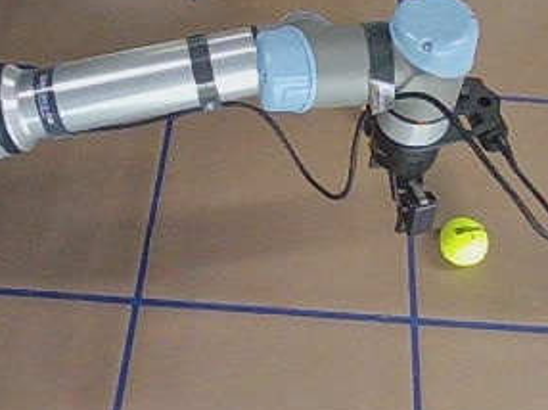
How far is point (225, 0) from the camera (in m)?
1.358
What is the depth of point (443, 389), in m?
0.950
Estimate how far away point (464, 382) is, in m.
0.957
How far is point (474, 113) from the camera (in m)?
0.739
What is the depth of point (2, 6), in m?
1.348
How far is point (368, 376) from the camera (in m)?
0.961
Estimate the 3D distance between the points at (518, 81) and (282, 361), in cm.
64.0
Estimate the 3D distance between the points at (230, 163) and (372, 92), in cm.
55.9
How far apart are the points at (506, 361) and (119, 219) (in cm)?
59.7
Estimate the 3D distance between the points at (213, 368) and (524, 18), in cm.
85.1
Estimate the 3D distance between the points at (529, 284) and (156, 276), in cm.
54.8
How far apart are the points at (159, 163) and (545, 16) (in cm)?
77.1
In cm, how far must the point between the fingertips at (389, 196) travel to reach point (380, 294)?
22.9
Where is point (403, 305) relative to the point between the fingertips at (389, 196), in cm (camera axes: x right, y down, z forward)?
4.5, 17.7, 15.2
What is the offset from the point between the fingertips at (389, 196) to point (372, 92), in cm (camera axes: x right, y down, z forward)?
-5.6, -12.3, -24.5
